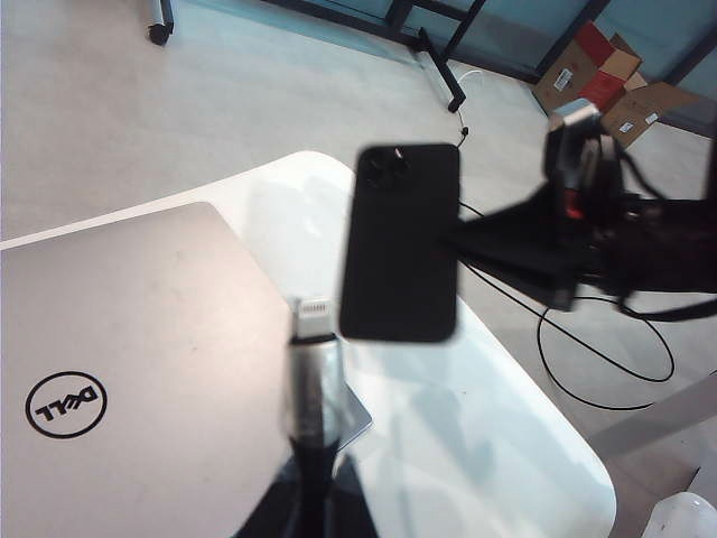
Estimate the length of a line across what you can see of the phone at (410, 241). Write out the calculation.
Real span ≈ 6.8 cm
Edges: (349, 240), (446, 243)
Span in the image = √((446 − 349)² + (243 − 240)²) = 97 px
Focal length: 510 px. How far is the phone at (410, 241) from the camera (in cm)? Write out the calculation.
Depth = focal length × real span ÷ span in the image = 510 × 6.8 ÷ 97 = 35.8 cm
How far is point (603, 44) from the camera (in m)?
2.633
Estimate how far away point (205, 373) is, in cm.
33.5
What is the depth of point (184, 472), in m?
0.295
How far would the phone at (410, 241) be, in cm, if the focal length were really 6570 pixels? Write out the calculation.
Depth = focal length × real span ÷ span in the image = 6570 × 6.8 ÷ 97 = 460.6 cm
